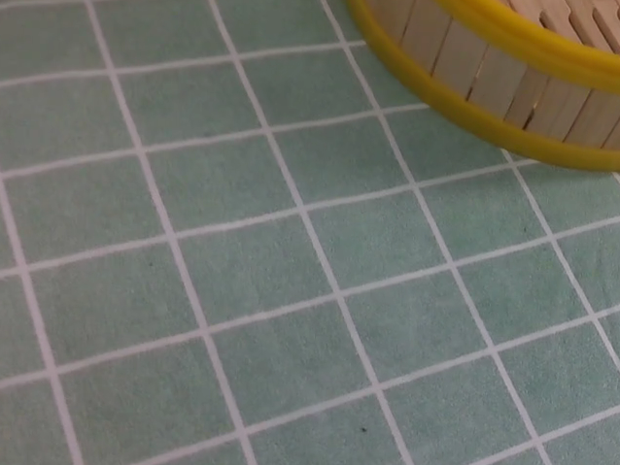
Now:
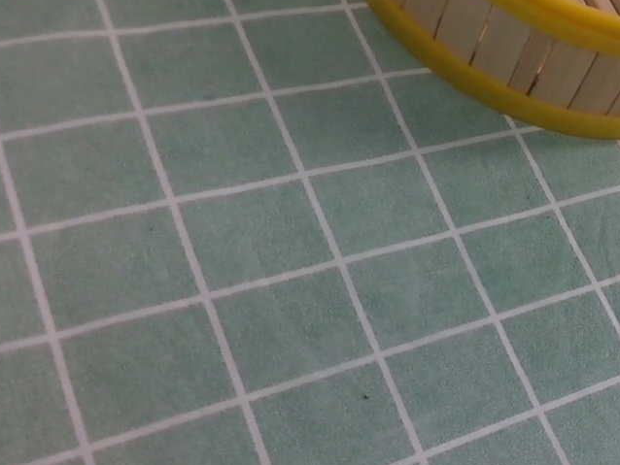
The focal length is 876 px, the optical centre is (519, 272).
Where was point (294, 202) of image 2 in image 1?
[293, 236]
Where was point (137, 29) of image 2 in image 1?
[137, 68]
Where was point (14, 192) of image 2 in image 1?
[15, 229]
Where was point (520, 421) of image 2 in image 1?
[518, 453]
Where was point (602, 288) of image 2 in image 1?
[598, 319]
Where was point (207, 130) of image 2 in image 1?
[207, 166]
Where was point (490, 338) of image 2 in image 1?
[488, 369]
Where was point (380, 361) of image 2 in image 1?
[378, 394]
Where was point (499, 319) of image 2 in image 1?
[496, 351]
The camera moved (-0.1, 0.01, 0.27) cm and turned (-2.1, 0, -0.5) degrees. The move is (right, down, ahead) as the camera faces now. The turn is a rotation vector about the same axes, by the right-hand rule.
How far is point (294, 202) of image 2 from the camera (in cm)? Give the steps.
In image 1: (293, 236)
Lens distortion: small
With the camera's turn undone = (293, 236) rotated by (2.1, 0, 0.5) degrees = (293, 202)
Disparity in x = 293 - 294 = -1 px, too small to triangulate
Depth by eye ≈ 33.2 cm
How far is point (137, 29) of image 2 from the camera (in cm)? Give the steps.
In image 1: (137, 68)
Lens distortion: small
With the camera's turn undone = (137, 68) rotated by (2.1, 0, 0.5) degrees = (135, 30)
Disparity in x = 135 - 137 = -2 px, too small to triangulate
Depth by eye ≈ 34.5 cm
